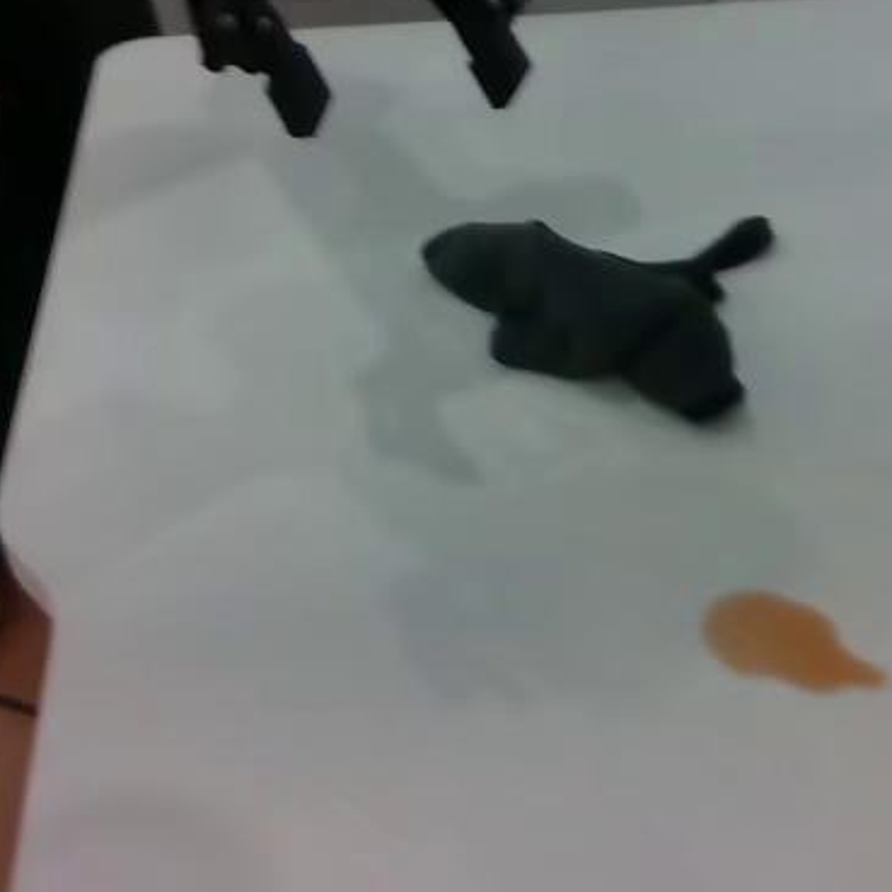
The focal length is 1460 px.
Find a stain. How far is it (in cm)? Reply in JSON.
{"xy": [774, 636], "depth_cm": 42.3}
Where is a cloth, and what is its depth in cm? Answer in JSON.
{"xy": [581, 315], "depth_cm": 50.4}
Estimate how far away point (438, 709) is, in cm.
40.2
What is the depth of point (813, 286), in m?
0.572
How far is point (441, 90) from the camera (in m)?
0.709
